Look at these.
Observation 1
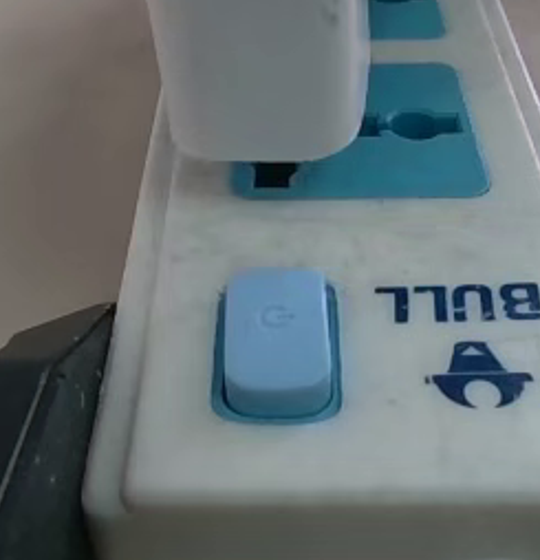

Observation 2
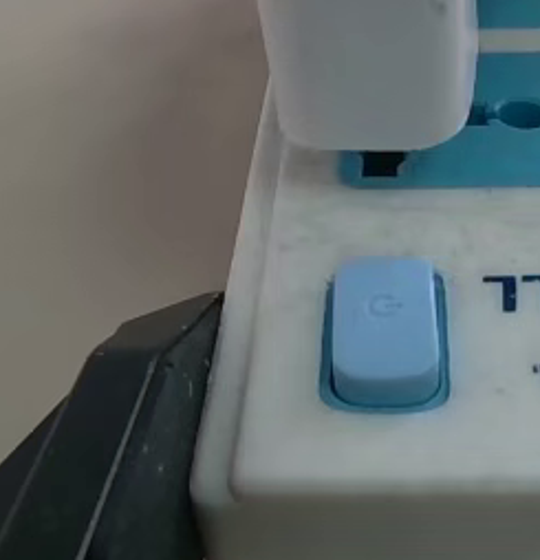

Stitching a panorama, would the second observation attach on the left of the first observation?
Yes
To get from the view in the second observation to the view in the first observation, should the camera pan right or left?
Right
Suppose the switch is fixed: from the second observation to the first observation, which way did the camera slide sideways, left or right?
Right
